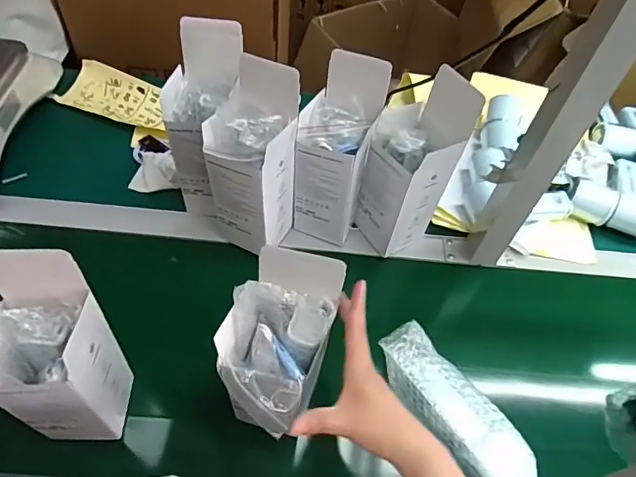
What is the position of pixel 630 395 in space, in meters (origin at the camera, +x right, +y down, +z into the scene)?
(0.408, 0.205, 0.643)

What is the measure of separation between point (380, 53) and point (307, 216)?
4.464ft

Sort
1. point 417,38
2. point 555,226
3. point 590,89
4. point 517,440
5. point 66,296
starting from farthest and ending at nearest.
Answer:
point 417,38 → point 555,226 → point 517,440 → point 590,89 → point 66,296

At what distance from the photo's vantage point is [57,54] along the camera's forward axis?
2.881ft

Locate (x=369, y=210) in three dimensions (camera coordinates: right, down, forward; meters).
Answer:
(0.068, -0.036, 0.648)

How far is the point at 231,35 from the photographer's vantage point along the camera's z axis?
0.546m

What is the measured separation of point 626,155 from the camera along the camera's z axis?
0.796m

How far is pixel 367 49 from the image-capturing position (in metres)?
1.791

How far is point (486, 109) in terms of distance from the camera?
0.795m

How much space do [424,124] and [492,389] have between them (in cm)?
56.4

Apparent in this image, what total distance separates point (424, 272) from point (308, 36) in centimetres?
112.1

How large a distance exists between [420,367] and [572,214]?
37.8 centimetres

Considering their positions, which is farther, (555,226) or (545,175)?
(555,226)

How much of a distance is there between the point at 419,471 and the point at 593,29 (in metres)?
0.391

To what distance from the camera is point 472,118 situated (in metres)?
0.526

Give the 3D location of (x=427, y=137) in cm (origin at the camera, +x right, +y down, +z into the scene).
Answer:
(12.8, -11.9, 57.9)

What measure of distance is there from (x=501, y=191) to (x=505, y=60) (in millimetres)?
793

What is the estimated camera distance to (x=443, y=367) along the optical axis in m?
0.526

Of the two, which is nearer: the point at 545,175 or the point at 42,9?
the point at 545,175

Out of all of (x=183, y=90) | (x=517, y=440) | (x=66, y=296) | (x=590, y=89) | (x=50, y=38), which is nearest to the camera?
(x=66, y=296)

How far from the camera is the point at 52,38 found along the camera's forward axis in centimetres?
84.7

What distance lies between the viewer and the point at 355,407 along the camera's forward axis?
0.378 meters

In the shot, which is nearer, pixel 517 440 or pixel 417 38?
pixel 517 440
